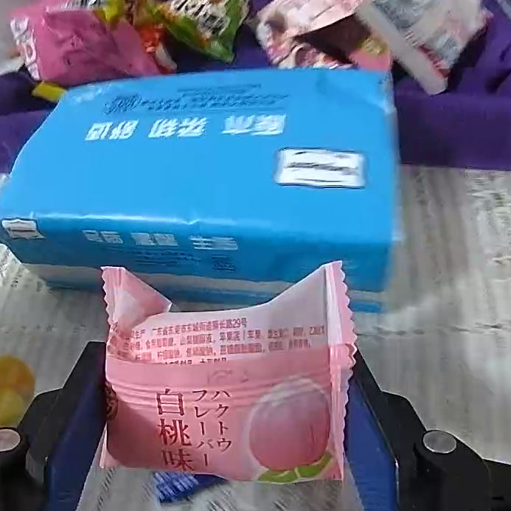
Prompt: Order the pink peach snack packet and the purple cloth @ (492, 122) by distance to the camera: which is closest?
1: the purple cloth 2: the pink peach snack packet
Response: 2

Prompt: Set the gripper width for the blue tissue pack: how wide is it?
1: 6.7 inches 2: 2.0 inches 3: 3.7 inches 4: 12.2 inches
Response: 3

Prompt: Distance of the purple cloth @ (492, 122) relative to the pink peach snack packet @ (242, 391)?
1: 6.7 inches 2: 12.6 inches 3: 1.9 inches 4: 3.5 inches
Response: 1

